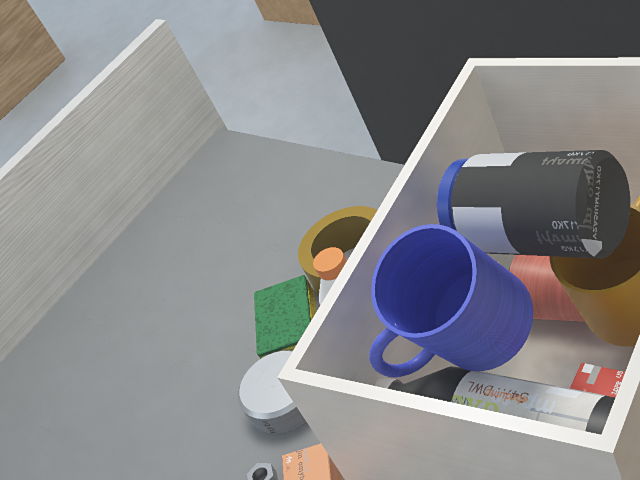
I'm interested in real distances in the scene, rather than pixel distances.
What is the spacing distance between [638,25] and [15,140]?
265.5 cm

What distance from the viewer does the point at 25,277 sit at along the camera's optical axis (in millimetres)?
1284

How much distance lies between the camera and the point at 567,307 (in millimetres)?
942

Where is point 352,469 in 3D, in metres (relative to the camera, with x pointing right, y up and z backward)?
(0.027, -0.188, -0.840)

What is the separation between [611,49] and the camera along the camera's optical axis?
4.219ft

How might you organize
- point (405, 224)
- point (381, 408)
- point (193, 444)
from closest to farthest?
1. point (381, 408)
2. point (405, 224)
3. point (193, 444)

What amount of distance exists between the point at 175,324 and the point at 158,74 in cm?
36.5

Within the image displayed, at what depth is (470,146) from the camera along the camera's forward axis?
96.6 cm

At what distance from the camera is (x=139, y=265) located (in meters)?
1.314

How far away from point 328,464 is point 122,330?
0.403 m

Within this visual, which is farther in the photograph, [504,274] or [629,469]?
[504,274]

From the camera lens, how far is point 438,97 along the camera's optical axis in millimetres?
1568

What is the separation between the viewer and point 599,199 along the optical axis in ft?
2.557

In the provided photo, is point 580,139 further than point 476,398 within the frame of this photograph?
Yes

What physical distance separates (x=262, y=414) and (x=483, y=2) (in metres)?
0.660

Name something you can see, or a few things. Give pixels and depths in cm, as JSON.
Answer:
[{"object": "mug", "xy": [436, 291], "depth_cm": 82.1}, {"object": "jar", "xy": [537, 202], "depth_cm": 78.6}]

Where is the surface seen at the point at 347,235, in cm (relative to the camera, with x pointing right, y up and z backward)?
(3.1, 0.5, -116.8)

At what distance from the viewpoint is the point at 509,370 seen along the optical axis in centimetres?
97.1
